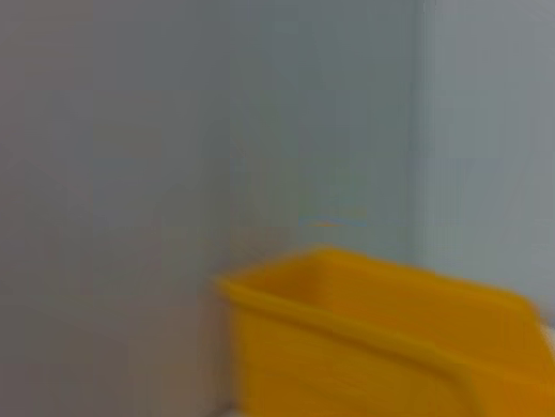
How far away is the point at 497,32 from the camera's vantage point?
2.523 ft

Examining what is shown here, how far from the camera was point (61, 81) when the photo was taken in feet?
1.360

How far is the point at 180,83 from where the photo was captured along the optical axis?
1.624ft

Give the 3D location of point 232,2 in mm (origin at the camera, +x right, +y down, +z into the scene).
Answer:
(-36, -166, 529)

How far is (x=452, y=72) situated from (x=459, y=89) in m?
0.023

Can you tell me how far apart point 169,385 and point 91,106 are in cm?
23.3

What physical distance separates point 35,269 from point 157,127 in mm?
134

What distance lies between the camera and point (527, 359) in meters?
0.523

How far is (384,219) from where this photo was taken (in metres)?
0.806

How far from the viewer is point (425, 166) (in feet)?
2.780

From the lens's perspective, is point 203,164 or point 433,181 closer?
point 203,164

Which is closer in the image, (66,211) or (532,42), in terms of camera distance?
(66,211)

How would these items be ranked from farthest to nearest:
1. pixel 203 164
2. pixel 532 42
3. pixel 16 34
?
pixel 532 42, pixel 203 164, pixel 16 34

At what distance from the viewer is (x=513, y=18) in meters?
0.756

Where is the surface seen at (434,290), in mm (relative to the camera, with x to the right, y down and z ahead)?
(135, 70, 557)

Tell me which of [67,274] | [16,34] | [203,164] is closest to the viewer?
[16,34]

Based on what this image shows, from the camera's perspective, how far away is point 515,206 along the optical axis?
2.594 ft

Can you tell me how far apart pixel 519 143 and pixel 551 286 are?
0.577 feet

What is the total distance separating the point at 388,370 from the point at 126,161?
230 mm

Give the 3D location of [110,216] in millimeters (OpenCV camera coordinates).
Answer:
(-116, 6, 459)

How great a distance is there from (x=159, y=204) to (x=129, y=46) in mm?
117

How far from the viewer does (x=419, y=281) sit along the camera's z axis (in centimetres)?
56.4
